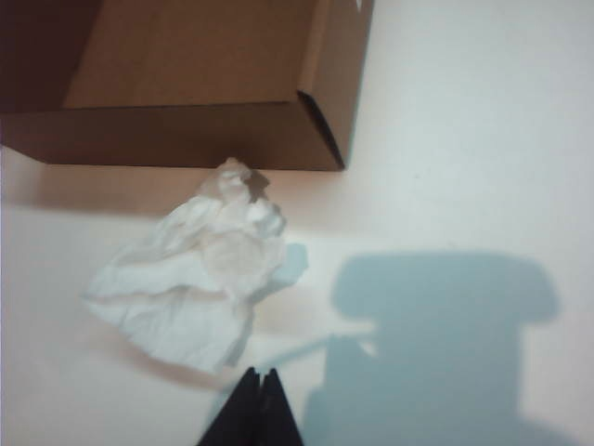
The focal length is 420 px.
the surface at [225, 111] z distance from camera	16.1 cm.
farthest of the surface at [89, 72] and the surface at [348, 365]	The surface at [89, 72].
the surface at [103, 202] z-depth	24.6 cm.
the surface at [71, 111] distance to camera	18.5 cm.
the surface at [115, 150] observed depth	22.2 cm.
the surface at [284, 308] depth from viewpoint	18.9 cm.
